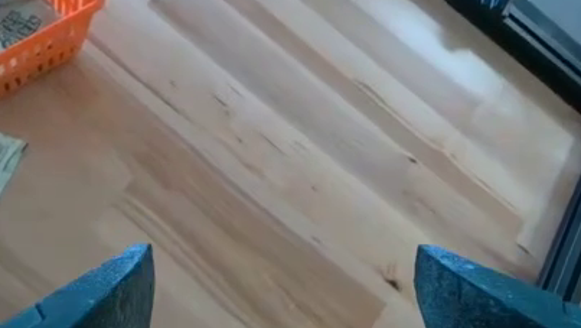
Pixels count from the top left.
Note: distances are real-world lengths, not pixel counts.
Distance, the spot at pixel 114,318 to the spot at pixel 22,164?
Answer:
21.1 centimeters
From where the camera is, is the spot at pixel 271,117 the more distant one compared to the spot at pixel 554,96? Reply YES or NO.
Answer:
NO
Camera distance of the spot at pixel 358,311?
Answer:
29.0 centimeters or so.
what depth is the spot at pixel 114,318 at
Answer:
It's roughly 7.8 centimeters from the lens.
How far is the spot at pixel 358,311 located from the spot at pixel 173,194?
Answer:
13.4 centimeters
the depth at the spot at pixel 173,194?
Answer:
Somewhere near 27.4 centimeters.
